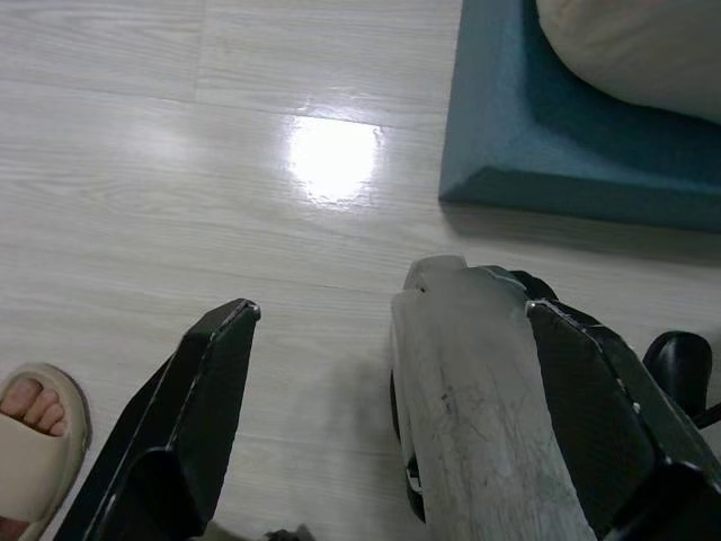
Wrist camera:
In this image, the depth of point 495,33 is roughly 37.5 cm.
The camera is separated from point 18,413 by 49.4 cm.
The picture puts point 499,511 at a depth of 10.6 cm.
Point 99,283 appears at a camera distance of 53.2 cm.
